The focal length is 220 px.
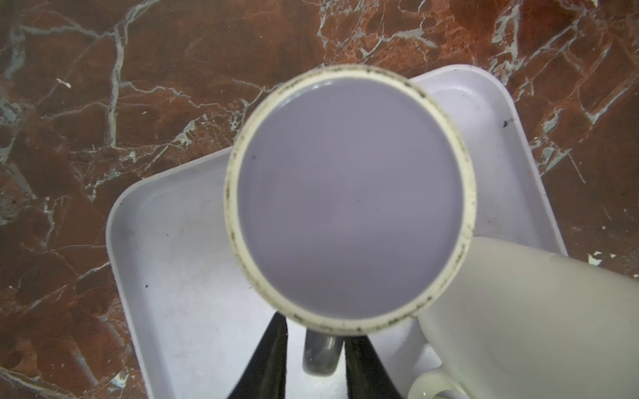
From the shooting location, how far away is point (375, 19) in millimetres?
156

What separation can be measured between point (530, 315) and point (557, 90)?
0.16 meters

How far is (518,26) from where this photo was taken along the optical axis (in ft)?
0.50

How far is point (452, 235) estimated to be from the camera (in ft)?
0.21

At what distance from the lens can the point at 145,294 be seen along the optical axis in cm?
15.3

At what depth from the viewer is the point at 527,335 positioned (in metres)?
0.08

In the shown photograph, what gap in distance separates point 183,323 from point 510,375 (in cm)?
17.8

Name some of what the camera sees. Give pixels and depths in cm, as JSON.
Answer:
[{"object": "tray", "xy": [166, 242], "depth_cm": 15.4}]

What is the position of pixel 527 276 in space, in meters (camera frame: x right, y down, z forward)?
(0.085, 0.030, 0.091)

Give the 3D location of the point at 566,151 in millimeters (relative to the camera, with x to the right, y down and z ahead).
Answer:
(167, -30, 151)

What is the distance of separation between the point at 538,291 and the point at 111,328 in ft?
0.81

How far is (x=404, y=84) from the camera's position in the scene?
64mm

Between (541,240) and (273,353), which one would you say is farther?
(541,240)

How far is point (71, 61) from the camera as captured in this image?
0.534ft

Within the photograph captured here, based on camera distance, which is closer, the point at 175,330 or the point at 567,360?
the point at 567,360

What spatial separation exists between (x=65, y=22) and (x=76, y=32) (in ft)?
0.04

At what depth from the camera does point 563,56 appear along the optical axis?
0.15 meters

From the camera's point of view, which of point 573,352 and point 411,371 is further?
point 411,371
